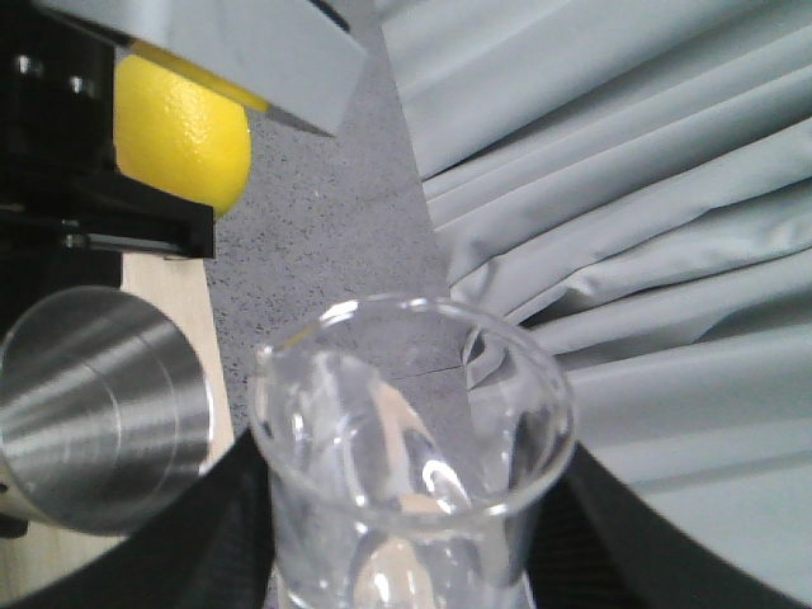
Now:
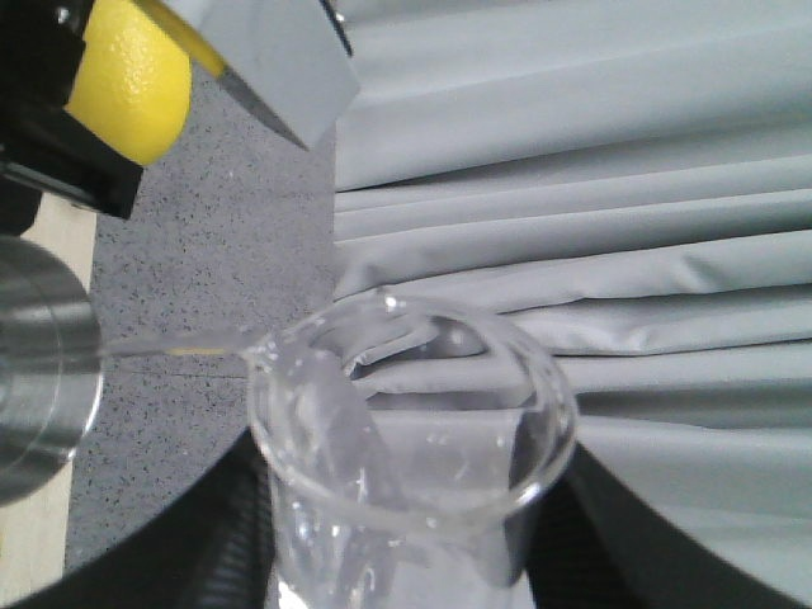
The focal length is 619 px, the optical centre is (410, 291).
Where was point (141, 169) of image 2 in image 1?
[211, 208]
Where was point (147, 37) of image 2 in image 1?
[194, 88]
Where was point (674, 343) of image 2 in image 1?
out of view
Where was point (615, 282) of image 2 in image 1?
[742, 181]
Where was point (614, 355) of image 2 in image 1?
[762, 261]
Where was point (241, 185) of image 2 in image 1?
[329, 201]
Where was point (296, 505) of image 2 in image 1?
moved
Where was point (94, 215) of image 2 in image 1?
[200, 264]
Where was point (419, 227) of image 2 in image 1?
[513, 189]
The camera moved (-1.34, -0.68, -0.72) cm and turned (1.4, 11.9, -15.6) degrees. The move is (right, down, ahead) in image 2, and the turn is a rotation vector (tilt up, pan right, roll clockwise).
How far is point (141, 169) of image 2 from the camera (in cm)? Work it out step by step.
Match in image 1: (211, 208)
Lens distortion: small
With the camera's turn undone = (211, 208) rotated by (-1.4, -11.9, 15.6) degrees = (91, 143)
Shift in x = 91 - 141 = -50 px
Pixels from centre = 91 - 410 = -319 px
Depth = (focal length · move right - pixels from centre · move ahead) / shift = (619 · (-1.34) - (-319) · (-0.72)) / (-50) = (-829.46 - 229.68) / (-50) = -1059.14 / (-50) = 21.2 cm
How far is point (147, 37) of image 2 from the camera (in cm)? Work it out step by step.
Match in image 1: (194, 88)
Lens distortion: small
With the camera's turn undone = (194, 88) rotated by (-1.4, -11.9, 15.6) degrees = (110, 14)
Shift in x = 110 - 147 = -37 px
Pixels from centre = 110 - 410 = -300 px
Depth = (focal length · move right - pixels from centre · move ahead) / shift = (619 · (-1.34) - (-300) · (-0.72)) / (-37) = (-829.46 - 216) / (-37) = -1045.46 / (-37) = 28.3 cm
